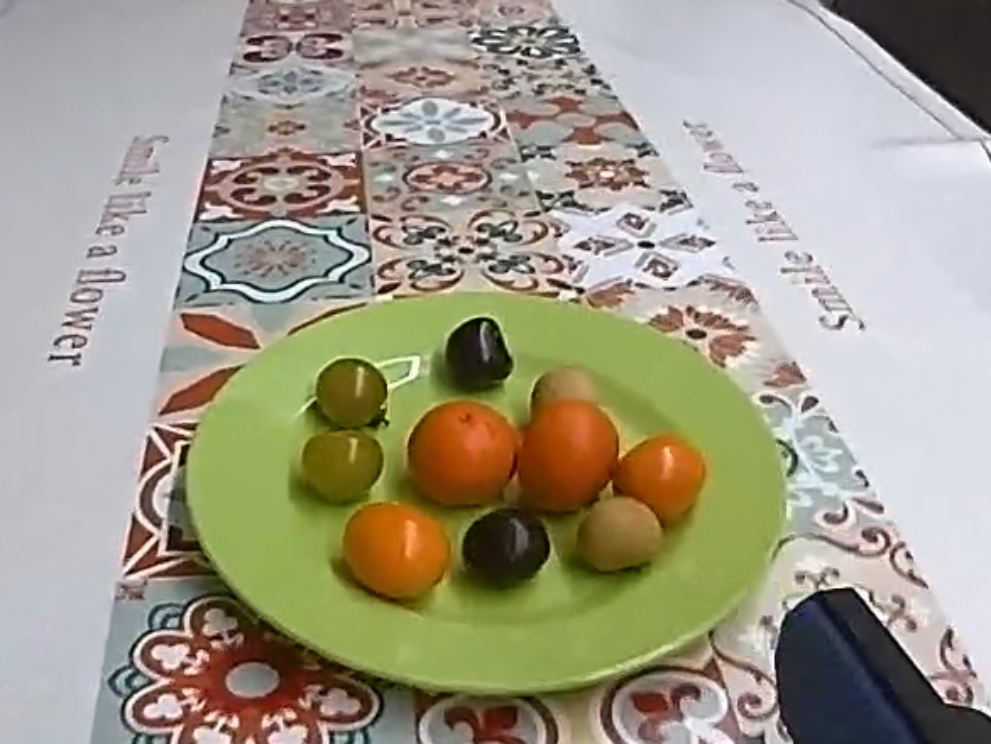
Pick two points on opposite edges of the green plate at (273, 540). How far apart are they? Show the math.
Physical size ≈ 21.4 cm
Edge pixels: (186, 492), (783, 492)
Apparent size = 783 − 186 = 597 px
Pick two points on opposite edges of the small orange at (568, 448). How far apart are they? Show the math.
Physical size ≈ 4.0 cm
Edge pixels: (568, 398), (568, 511)
Apparent size = 511 − 398 = 113 px
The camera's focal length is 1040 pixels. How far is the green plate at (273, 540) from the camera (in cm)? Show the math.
Depth = focal length × physical size / apparent size = 1040 × 21.4 / 597 = 37.3 cm
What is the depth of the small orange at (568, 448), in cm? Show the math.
Depth = focal length × physical size / apparent size = 1040 × 4.0 / 113 = 36.8 cm
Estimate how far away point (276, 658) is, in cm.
32.1
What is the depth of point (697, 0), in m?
0.998
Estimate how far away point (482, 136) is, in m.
0.684
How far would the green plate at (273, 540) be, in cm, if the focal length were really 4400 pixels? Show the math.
Depth = focal length × physical size / apparent size = 4400 × 21.4 / 597 = 157.7 cm
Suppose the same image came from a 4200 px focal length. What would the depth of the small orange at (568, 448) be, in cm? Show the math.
Depth = focal length × physical size / apparent size = 4200 × 4.0 / 113 = 148.7 cm
